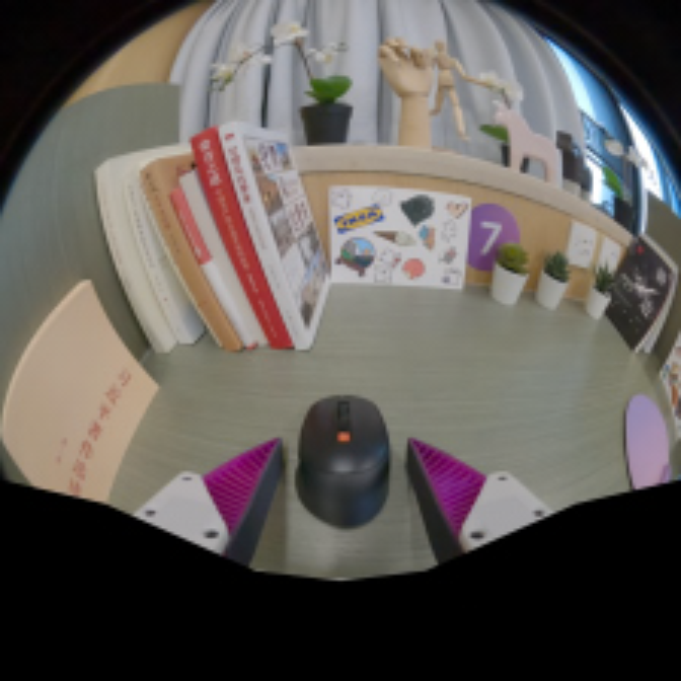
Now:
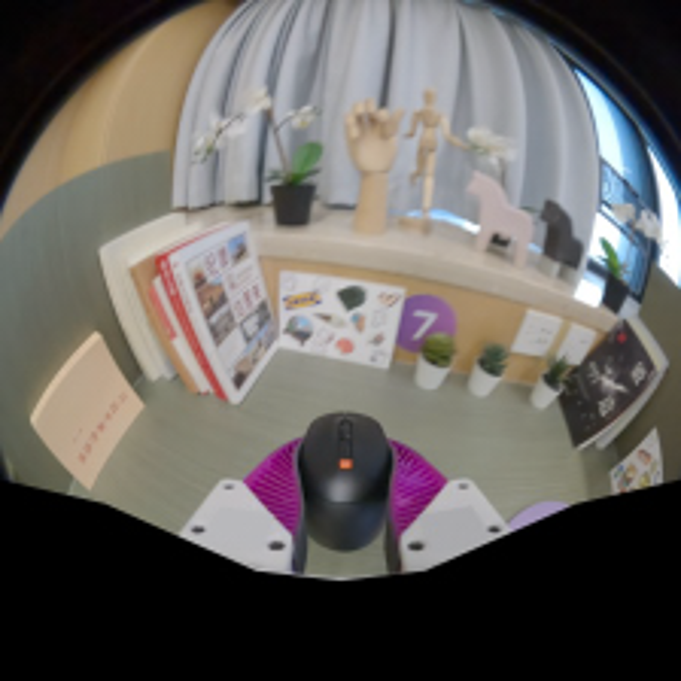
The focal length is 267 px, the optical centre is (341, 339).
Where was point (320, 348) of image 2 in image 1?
[385, 274]
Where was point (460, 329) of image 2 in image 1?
[523, 240]
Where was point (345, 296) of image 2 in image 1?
[409, 209]
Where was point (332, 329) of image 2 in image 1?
[398, 249]
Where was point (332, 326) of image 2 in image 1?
[398, 246]
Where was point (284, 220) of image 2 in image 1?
[322, 138]
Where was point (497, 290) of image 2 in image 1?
[547, 200]
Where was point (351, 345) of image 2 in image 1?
[420, 265]
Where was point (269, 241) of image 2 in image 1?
[312, 155]
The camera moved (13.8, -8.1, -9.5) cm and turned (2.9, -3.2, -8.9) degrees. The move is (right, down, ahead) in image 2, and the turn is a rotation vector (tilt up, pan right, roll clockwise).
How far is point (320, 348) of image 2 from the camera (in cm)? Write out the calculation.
In image 1: (385, 274)
Lens distortion: small
Corrected for the turn = (385, 274) rotated by (-2.9, 3.2, 8.9) degrees = (408, 296)
Parallax in x = 408 - 320 = 88 px
Pixels from centre = 408 - 341 = 67 px
Depth = (focal length × move right - pixels from centre × move ahead) / parallax = (267 × 13.8 - 67 × (-9.5)) / 88 = (3684.6 - (-636.5)) / 88 = 4321.1 / 88 = 49.1 cm
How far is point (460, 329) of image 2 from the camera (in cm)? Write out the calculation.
In image 1: (523, 240)
Lens distortion: too large to triangulate
Estimated depth ≈ 42.9 cm
